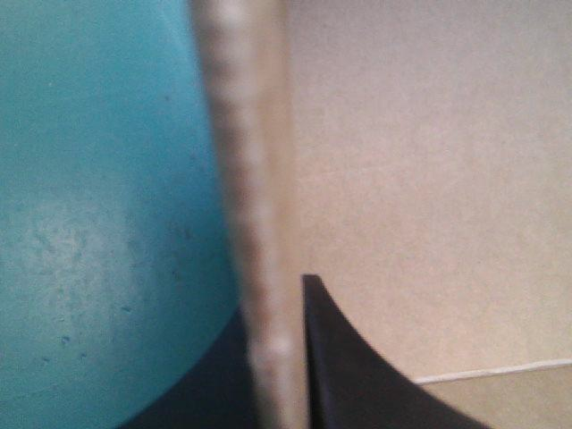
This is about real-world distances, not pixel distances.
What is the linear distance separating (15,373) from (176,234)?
97 mm

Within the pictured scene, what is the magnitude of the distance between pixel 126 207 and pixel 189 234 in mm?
30

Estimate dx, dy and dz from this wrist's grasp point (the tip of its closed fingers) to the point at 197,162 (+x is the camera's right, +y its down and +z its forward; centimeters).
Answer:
(-3.9, -4.5, 7.3)

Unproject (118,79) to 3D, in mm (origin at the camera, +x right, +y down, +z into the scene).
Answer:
(-70, -48, 190)

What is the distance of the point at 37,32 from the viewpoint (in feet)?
0.615

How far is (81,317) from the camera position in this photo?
0.654 feet

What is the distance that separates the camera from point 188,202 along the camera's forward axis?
19.5 centimetres

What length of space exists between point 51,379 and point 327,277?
133 millimetres

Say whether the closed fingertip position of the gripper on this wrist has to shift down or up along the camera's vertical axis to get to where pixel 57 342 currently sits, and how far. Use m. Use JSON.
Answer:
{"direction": "down", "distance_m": 0.036}

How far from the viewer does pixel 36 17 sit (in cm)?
18.7

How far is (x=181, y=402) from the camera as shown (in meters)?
0.065

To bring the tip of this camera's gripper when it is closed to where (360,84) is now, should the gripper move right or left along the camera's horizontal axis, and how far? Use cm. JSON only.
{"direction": "right", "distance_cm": 3.1}

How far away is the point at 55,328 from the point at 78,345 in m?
0.012

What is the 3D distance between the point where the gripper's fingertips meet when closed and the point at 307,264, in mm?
71

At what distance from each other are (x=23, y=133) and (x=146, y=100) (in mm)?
54

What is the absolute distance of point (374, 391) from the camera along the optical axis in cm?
6.7

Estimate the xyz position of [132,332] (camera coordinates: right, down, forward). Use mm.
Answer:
(-68, 63, 201)

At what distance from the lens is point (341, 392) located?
6.7cm

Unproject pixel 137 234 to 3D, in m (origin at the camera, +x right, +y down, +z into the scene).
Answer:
(-0.064, 0.019, 0.197)

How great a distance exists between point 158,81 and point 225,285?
9.4 cm

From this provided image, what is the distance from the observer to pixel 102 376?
202 millimetres

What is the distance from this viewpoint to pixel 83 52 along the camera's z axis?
18.9cm
